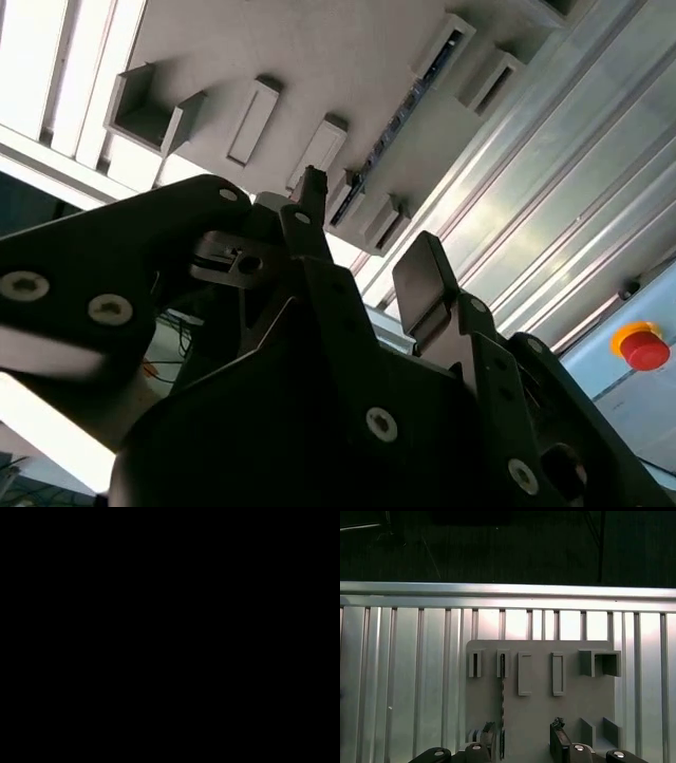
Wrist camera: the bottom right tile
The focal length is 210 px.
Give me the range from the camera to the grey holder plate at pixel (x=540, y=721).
Roughly 11.4 inches.
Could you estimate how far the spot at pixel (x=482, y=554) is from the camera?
Roughly 43.7 inches.
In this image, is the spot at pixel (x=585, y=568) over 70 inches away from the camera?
No.
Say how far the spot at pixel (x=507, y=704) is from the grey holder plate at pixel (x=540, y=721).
Roughly 2.0 inches.
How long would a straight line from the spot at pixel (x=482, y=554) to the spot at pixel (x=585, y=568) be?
Roughly 22.2 inches.
